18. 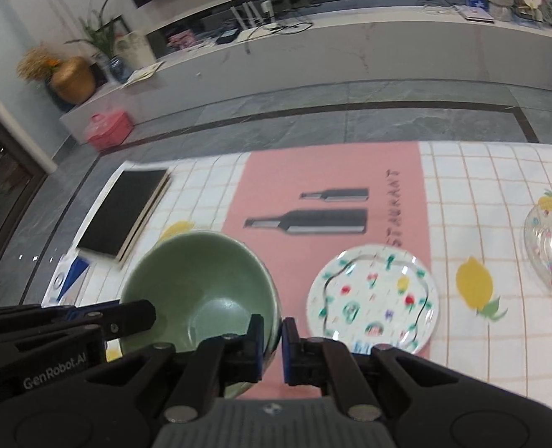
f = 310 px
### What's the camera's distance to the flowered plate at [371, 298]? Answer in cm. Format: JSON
{"estimate_cm": 32.9}

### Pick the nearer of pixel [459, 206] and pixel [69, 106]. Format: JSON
{"estimate": "pixel [459, 206]"}

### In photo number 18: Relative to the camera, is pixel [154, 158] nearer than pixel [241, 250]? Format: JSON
{"estimate": false}

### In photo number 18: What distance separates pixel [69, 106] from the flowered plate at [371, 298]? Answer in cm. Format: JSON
{"estimate_cm": 241.1}

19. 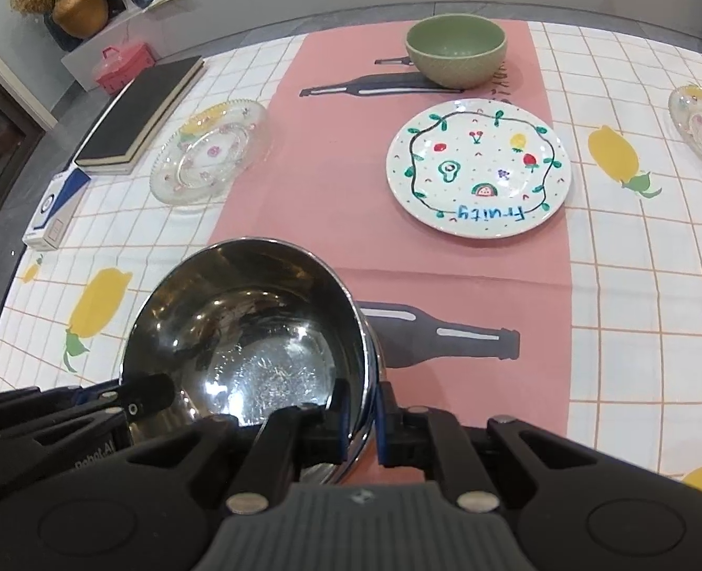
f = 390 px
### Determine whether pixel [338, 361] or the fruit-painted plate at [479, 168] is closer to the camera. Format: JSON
{"estimate": "pixel [338, 361]"}

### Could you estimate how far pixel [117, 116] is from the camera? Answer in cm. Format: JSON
{"estimate_cm": 47.0}

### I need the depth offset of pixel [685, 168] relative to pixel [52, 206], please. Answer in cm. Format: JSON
{"estimate_cm": -17.4}

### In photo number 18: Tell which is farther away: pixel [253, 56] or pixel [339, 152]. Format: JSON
{"estimate": "pixel [253, 56]"}

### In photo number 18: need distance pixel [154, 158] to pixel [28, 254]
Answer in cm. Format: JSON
{"estimate_cm": 101.9}

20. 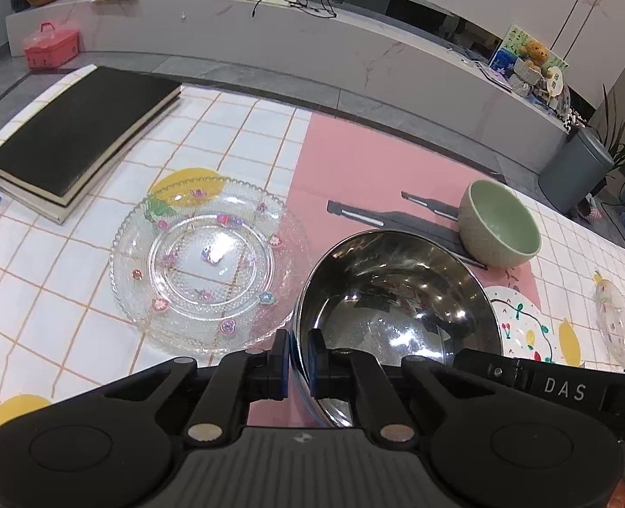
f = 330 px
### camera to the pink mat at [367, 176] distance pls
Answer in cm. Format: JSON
{"estimate_cm": 33.6}

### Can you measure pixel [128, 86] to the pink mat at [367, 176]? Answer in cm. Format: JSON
{"estimate_cm": 29.6}

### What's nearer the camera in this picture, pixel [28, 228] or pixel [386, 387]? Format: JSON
{"estimate": "pixel [386, 387]"}

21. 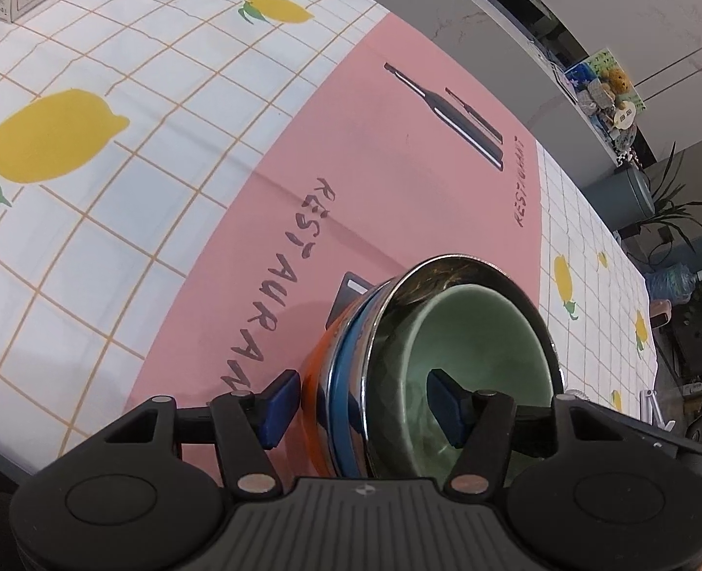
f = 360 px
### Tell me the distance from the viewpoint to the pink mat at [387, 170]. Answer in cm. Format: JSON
{"estimate_cm": 27.8}

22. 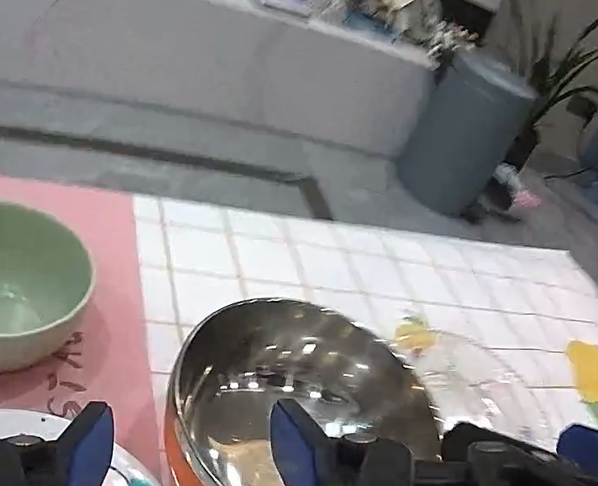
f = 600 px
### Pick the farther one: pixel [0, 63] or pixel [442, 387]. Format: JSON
{"estimate": "pixel [0, 63]"}

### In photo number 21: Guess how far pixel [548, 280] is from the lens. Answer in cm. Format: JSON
{"estimate_cm": 36.6}

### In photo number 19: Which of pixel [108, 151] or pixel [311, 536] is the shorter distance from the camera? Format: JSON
{"estimate": "pixel [311, 536]"}

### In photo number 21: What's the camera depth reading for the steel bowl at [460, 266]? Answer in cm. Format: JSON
{"estimate_cm": 14.6}

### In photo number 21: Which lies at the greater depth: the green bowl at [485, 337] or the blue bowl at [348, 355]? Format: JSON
{"estimate": "green bowl"}

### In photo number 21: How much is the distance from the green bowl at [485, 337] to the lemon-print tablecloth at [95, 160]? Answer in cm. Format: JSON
{"estimate_cm": 23.3}

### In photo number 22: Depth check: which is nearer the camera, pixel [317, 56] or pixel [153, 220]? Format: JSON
{"estimate": "pixel [153, 220]"}

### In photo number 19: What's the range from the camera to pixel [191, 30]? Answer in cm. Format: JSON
{"estimate_cm": 138.8}

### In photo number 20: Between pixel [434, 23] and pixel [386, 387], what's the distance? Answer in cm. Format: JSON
{"estimate_cm": 164.9}

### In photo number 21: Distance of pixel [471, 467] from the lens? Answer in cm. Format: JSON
{"estimate_cm": 6.4}

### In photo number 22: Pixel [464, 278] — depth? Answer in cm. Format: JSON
{"estimate_cm": 53.3}

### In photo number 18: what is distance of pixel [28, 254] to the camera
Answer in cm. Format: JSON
{"estimate_cm": 145.1}

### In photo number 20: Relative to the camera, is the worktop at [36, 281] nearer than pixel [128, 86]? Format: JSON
{"estimate": true}

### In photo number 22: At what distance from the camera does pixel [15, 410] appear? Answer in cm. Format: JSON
{"estimate_cm": 24.9}

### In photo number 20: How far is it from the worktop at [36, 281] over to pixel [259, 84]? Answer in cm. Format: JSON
{"estimate_cm": 117.9}

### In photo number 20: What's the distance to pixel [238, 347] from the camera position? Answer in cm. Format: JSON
{"estimate_cm": 20.7}

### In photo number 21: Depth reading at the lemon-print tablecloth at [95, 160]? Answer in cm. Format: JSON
{"estimate_cm": 16.3}

